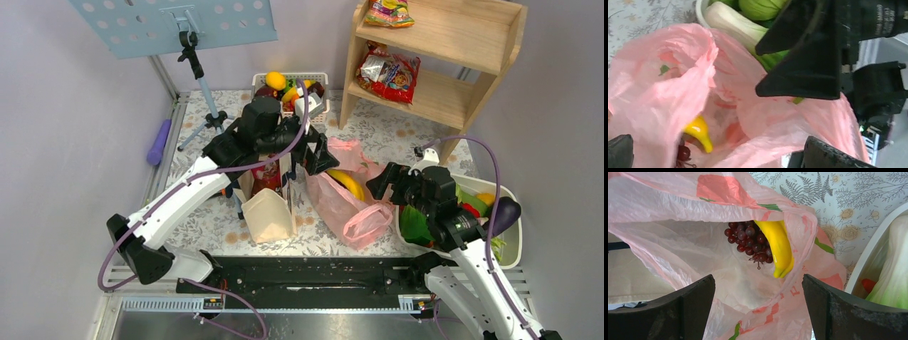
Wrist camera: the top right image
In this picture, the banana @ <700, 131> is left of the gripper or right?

That's left.

